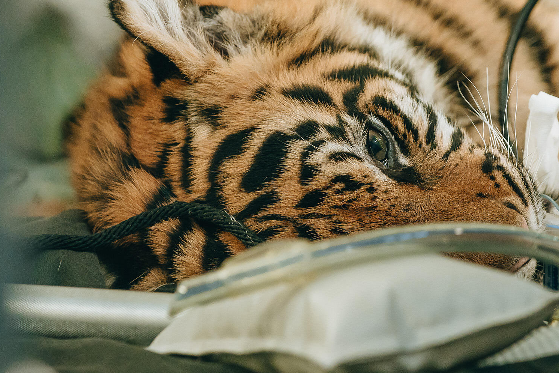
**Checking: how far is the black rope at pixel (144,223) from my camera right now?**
Close to 31.6 centimetres.

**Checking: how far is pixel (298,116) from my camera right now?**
Close to 34.4 centimetres.

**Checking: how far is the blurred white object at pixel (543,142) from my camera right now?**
Close to 37.7 centimetres.

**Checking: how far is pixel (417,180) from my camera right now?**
Close to 33.0 centimetres.

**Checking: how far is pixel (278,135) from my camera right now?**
Close to 33.4 centimetres.

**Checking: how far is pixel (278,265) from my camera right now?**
Close to 20.4 centimetres.

